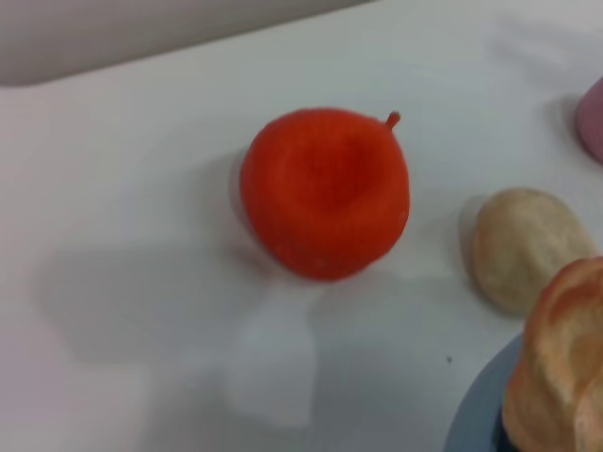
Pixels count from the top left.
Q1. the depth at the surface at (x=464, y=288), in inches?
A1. Roughly 11.9in.

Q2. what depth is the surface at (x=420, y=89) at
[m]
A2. The depth is 0.363m.

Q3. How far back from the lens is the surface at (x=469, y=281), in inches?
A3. Close to 12.0in.

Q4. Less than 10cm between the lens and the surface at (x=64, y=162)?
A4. Nope.

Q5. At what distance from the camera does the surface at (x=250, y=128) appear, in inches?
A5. It's 12.7in away.

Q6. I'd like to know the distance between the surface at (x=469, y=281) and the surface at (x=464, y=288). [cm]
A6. ~0.6cm

